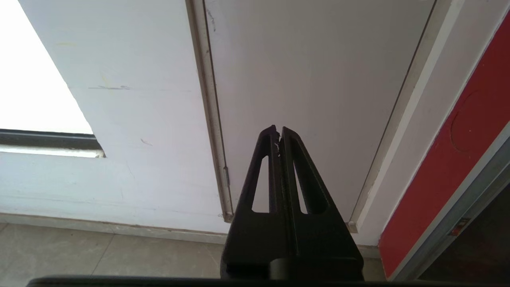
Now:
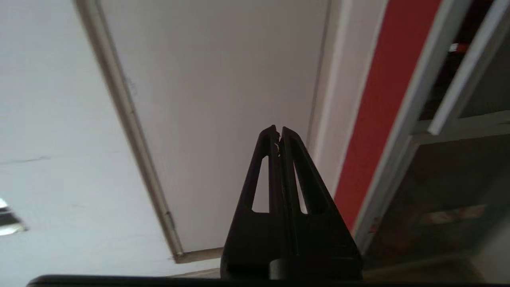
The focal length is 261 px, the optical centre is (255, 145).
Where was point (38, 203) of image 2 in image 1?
[115, 133]
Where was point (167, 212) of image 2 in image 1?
[225, 166]
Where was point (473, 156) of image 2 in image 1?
out of view
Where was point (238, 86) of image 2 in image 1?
[323, 33]
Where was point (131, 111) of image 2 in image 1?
[207, 50]
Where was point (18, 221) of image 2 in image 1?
[99, 147]
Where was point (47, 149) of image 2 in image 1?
[128, 78]
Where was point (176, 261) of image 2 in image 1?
[225, 220]
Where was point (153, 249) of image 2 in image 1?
[205, 202]
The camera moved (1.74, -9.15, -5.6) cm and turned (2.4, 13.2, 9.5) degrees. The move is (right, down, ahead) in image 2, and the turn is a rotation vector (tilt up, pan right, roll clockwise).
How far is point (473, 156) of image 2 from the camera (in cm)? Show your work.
Same point in image 1: out of view, so can't triangulate
Depth ≈ 71.4 cm
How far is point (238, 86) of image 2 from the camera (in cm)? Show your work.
Same point in image 1: (323, 33)
Lens distortion: small
With the camera's turn undone = (323, 33) rotated by (-2.4, -13.2, -9.5) degrees = (244, 44)
Disparity in y = 44 − 86 = -42 px
Pixels from centre = 44 − 145 = -101 px
Depth = (focal length × move down − pixels from centre × move ahead) / disparity = (261 × (-9.15) − (-101) × (-5.6)) / (-42) = (-2388.15 − 565.6) / (-42) = -2953.75 / (-42) = 70.3 cm
